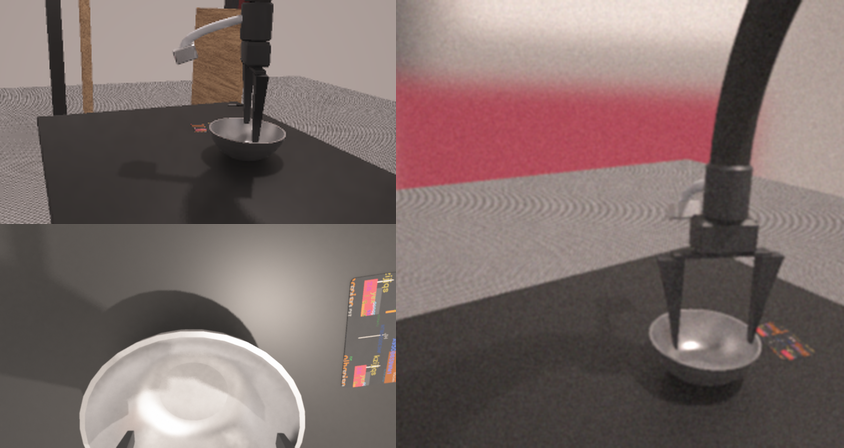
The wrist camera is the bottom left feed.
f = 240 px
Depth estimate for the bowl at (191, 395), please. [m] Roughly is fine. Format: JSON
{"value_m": 0.19}
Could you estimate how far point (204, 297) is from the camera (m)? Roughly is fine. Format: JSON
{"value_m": 0.16}
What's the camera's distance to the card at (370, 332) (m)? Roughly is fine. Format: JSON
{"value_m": 0.17}
